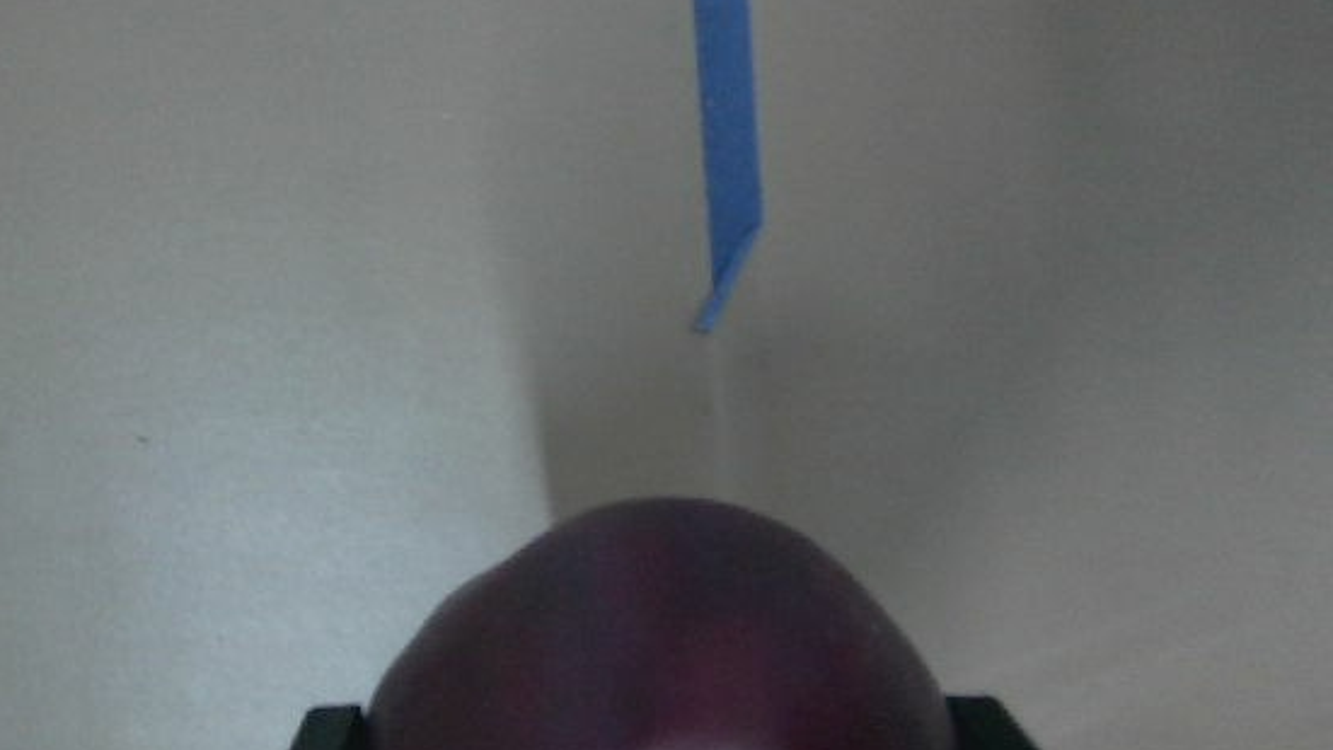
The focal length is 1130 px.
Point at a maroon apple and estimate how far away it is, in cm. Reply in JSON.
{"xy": [659, 719], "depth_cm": 12.7}
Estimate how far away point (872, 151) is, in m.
0.200
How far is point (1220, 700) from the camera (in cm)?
20.8
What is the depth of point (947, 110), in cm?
19.8
